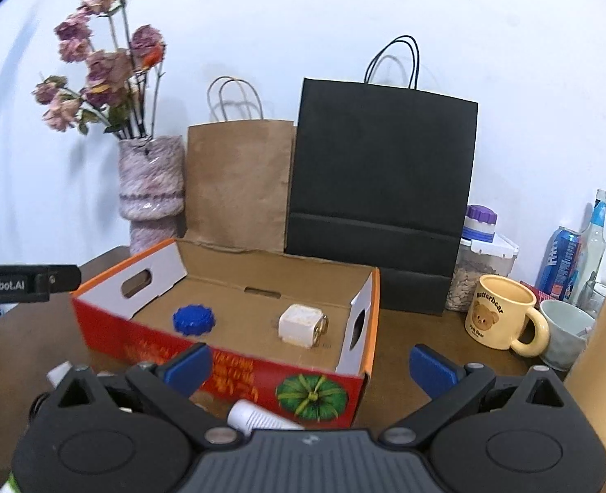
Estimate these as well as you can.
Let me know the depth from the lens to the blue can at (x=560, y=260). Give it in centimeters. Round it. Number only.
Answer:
43
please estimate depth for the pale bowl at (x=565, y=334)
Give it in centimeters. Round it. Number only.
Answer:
27
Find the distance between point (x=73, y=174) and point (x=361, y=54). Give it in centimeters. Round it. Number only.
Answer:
76
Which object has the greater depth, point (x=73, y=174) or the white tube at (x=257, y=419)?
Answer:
point (x=73, y=174)
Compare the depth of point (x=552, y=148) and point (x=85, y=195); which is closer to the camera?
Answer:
point (x=552, y=148)
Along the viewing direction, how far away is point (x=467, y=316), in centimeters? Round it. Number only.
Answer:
44
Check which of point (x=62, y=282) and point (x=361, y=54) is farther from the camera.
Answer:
point (x=361, y=54)
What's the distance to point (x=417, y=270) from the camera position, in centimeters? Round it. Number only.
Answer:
43
